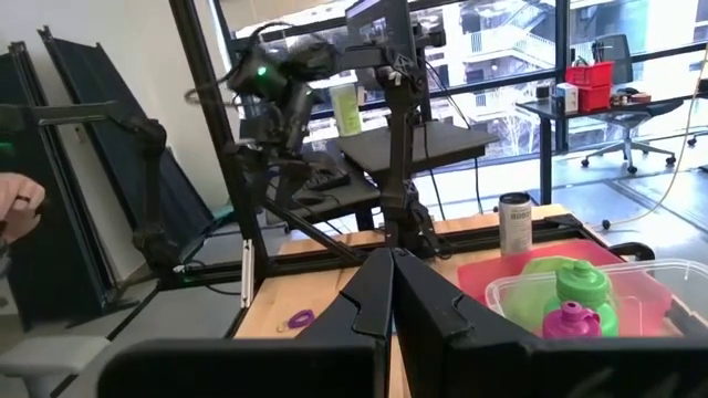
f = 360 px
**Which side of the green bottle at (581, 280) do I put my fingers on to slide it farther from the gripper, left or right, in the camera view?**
left

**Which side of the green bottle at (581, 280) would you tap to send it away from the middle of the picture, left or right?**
left

